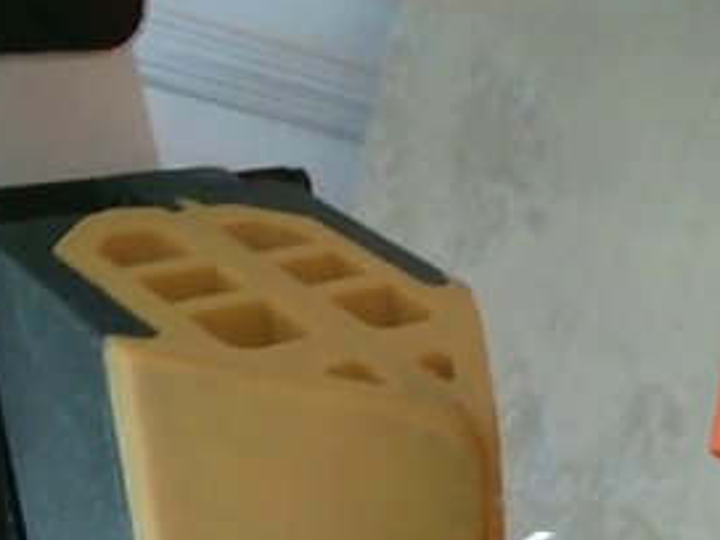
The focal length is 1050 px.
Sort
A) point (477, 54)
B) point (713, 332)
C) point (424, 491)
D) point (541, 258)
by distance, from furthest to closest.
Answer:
point (477, 54), point (541, 258), point (713, 332), point (424, 491)

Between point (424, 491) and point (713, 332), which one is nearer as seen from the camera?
point (424, 491)

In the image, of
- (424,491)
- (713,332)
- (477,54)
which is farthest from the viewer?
(477,54)

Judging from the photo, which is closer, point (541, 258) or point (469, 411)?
point (469, 411)

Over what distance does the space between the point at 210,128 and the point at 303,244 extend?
0.584m

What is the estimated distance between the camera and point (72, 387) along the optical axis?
0.114 metres

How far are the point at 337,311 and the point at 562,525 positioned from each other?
28.2cm

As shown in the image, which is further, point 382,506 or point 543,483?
point 543,483

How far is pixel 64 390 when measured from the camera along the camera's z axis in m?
0.116

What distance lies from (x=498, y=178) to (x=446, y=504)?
1.330 ft

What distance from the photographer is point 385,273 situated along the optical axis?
0.440 ft

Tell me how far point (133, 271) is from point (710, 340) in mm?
243

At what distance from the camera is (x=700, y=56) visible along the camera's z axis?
36.5 centimetres

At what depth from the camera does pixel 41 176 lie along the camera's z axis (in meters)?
0.153

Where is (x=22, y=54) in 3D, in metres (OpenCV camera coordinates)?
(-0.046, -0.029, 0.147)

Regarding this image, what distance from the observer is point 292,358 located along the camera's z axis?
0.356 ft

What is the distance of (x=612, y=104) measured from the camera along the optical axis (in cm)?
41.4

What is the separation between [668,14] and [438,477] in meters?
0.326

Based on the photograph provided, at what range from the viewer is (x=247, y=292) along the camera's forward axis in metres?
0.122

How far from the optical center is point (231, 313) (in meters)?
0.118

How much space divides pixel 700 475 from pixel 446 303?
21.2cm

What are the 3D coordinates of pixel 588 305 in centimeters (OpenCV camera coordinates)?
(8.7, 1.4, 39.6)

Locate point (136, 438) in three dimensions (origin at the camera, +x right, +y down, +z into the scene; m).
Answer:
(-0.023, 0.017, 0.105)
